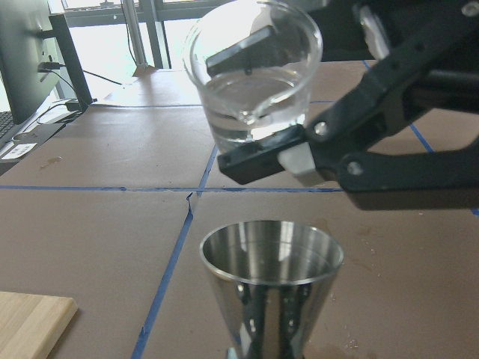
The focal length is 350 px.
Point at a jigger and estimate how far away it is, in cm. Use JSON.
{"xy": [275, 295], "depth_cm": 16.6}
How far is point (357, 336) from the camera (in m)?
0.334
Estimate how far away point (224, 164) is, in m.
0.148
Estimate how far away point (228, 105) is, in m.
0.135
